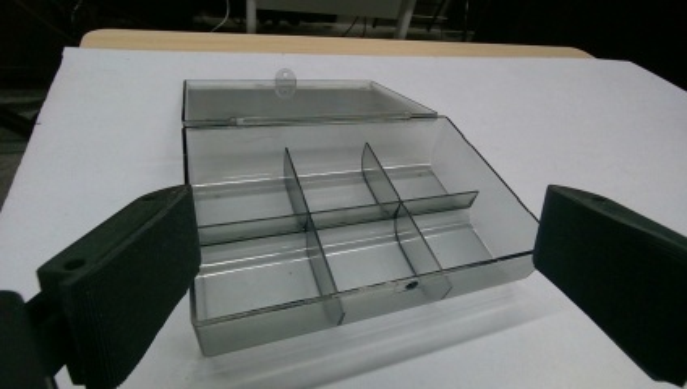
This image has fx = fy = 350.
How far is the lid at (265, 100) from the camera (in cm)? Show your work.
Physical span ≈ 18.5 cm
Opposite edges: (184, 104), (401, 96)
Span in pixels = √((401 - 184)² + (104 - 96)²) = 217 px
Depth = focal length · physical span / span in pixels = 350 · 18.5 / 217 = 29.8 cm
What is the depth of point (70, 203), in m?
0.20
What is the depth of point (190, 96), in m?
0.30
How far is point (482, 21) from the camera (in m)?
1.68
